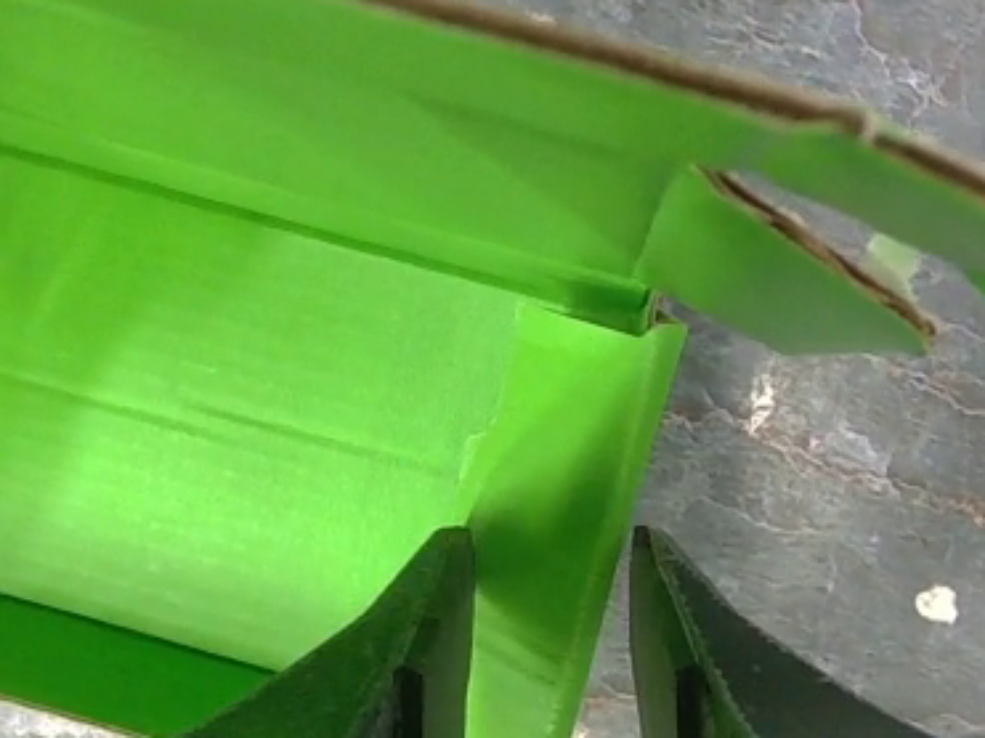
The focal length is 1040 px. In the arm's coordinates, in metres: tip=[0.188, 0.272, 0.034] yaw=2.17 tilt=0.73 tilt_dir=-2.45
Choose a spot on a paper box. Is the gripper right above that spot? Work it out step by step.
Paper box: pixel (269, 253)
Where the gripper would land: (551, 540)
Error right in the image ≈ -0.046 m
Error up in the image ≈ 0.043 m
Image right, in the arm's axes = (cos(yaw), sin(yaw)) = (cos(2.17), sin(2.17)) = (-0.564, 0.826)
Image up, in the arm's axes = (-sin(yaw), cos(yaw)) = (-0.826, -0.564)
Move = error right × image right + error up × image up = -0.046 × (-0.564, 0.826) + 0.043 × (-0.826, -0.564) = (-0.010, -0.062) m
New position = tip + move = (0.188, 0.272) + (-0.010, -0.062) = (0.178, 0.210) m
Distance to move = √((-0.010)² + (-0.062)²) = 0.063 m
Lined up (within 0.02 m)? 0.063 ≥ 0.02, so no
